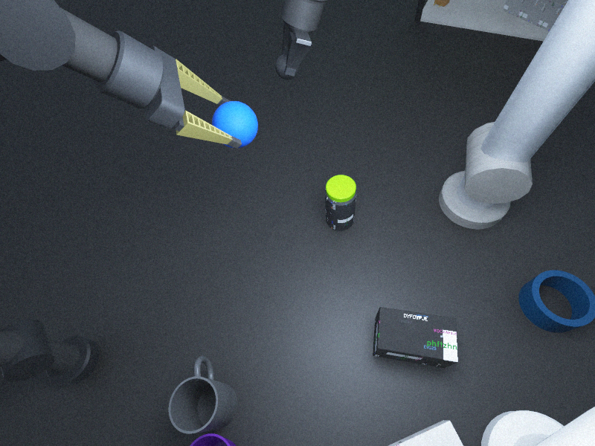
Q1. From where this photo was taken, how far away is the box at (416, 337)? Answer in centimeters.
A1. approximately 52.6 centimetres

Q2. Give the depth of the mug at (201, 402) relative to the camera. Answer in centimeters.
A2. approximately 57.4 centimetres

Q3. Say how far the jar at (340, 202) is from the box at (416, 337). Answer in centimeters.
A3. approximately 26.6 centimetres

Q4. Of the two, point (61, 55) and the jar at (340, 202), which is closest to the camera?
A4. point (61, 55)

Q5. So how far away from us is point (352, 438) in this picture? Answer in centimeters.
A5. approximately 53.1 centimetres

